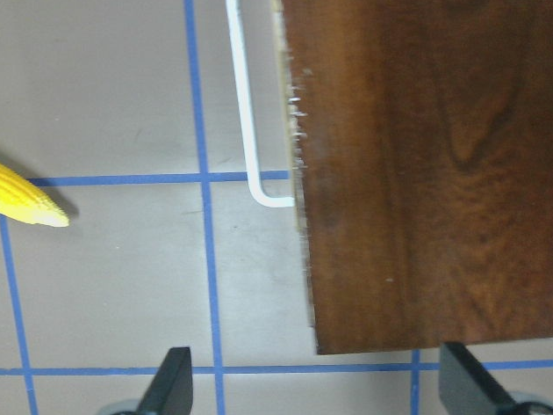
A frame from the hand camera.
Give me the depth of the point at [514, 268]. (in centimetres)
25.9 cm
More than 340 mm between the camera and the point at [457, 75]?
no
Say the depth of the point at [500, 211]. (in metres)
0.252 m
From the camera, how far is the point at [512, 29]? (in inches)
9.1 in
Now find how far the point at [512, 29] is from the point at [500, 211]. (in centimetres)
10.7 cm
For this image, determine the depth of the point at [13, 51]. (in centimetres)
45.1 cm
